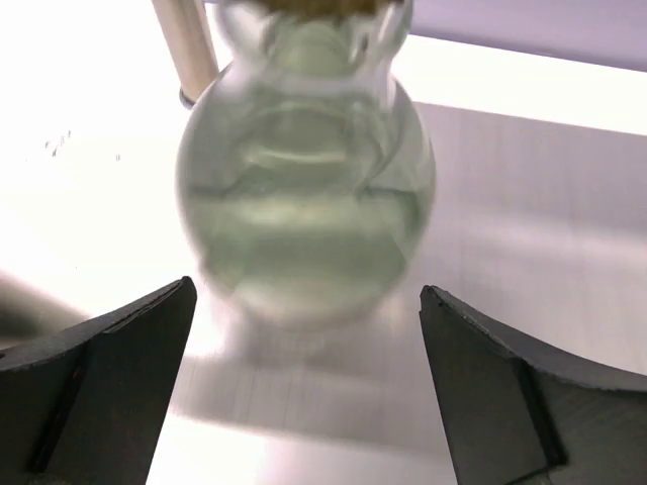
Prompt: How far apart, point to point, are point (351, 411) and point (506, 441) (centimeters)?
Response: 10.5 cm

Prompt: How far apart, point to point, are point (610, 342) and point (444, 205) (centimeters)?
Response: 10.7 cm

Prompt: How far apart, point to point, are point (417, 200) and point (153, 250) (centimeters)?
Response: 17.5 cm

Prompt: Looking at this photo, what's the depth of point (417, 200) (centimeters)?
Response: 22.0 cm

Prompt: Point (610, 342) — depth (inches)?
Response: 7.7 in

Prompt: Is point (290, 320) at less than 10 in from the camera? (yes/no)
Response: Yes

